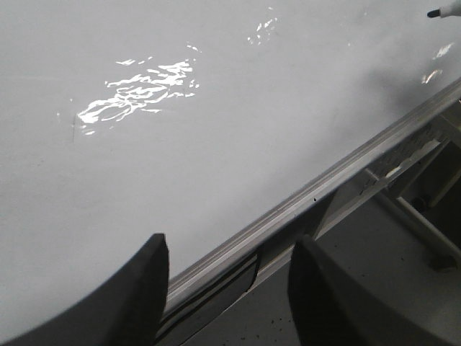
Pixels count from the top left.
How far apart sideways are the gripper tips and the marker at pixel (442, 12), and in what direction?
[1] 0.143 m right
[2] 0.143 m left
1
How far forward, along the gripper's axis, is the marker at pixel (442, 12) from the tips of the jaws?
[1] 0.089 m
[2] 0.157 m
2
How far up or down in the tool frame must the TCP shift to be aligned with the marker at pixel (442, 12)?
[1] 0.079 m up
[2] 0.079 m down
1
